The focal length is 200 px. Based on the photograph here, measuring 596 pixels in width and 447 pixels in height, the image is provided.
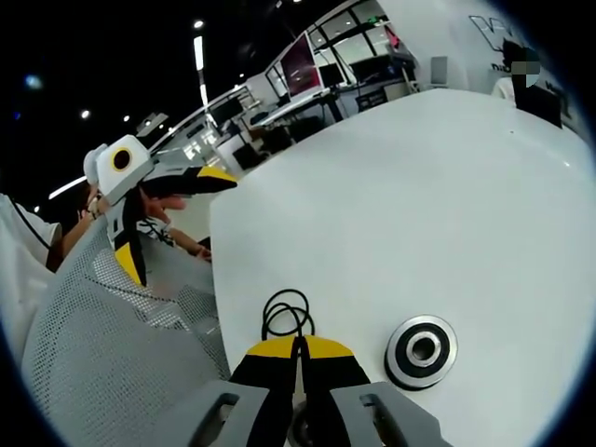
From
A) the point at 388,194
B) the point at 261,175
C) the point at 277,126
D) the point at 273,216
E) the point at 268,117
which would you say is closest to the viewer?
the point at 388,194

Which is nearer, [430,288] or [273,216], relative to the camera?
[430,288]

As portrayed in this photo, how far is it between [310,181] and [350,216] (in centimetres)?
12.8

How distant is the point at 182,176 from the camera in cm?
19.1

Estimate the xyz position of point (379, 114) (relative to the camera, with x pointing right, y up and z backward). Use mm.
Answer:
(237, 369, -465)

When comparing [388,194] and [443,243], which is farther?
[388,194]

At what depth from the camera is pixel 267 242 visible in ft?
0.78

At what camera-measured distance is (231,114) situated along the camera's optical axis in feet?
9.06

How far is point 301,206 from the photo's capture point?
263 mm

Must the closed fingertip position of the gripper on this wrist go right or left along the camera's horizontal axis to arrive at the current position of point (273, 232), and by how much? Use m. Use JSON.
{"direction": "left", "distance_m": 0.038}

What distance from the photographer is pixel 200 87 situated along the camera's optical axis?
2.94m

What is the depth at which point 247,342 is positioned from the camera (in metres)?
0.15

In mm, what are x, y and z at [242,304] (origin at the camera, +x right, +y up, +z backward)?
(-57, -67, -183)

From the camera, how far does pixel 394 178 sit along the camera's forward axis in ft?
0.72

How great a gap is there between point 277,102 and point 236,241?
5.47 meters

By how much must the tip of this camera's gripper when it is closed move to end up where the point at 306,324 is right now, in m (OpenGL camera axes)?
(0.001, -0.004, -0.015)

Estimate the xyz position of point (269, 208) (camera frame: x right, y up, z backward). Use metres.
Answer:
(-0.047, 0.046, -0.300)

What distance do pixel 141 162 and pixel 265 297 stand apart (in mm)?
220

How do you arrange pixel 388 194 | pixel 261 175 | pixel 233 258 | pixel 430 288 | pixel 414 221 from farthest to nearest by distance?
pixel 261 175
pixel 233 258
pixel 388 194
pixel 414 221
pixel 430 288

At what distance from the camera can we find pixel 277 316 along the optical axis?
6.18 inches

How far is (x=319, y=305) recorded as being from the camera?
14.8 centimetres

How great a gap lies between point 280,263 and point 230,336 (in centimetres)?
9.0

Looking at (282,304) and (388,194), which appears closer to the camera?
(282,304)

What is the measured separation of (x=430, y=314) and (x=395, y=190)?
0.15 metres

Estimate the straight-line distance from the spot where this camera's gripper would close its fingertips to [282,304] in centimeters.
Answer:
4.3

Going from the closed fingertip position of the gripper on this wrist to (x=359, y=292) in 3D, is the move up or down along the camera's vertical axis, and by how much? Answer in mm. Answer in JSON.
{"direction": "up", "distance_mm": 20}

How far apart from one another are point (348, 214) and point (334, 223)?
0.02m
